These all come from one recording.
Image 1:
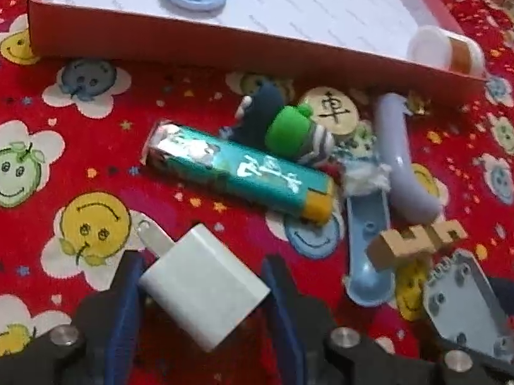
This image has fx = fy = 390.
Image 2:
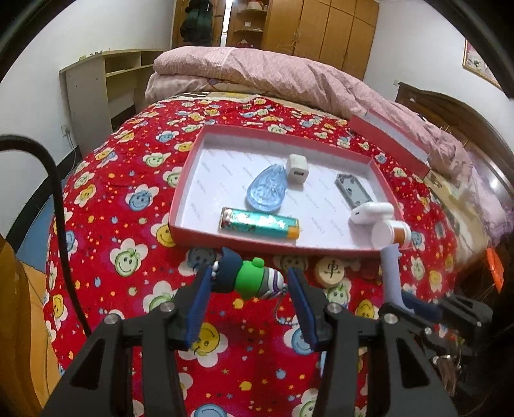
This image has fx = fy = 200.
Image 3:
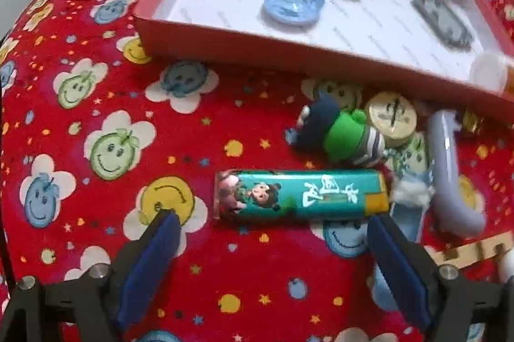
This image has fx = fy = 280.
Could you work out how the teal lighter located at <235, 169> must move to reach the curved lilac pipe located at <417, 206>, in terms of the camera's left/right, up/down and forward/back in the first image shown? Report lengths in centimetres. right by 8.4 cm / down by 1.7 cm / forward by 0.2 cm
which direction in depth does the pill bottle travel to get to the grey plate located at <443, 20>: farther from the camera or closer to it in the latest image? farther
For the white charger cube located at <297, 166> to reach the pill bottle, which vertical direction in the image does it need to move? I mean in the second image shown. down
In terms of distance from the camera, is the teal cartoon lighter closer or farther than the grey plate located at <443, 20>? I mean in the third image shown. closer
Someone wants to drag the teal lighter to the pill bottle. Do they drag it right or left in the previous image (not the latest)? right
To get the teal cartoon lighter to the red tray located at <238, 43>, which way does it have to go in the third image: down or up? up
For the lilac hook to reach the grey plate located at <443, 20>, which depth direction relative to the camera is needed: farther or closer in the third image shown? farther
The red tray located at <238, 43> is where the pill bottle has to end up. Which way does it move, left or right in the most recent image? left
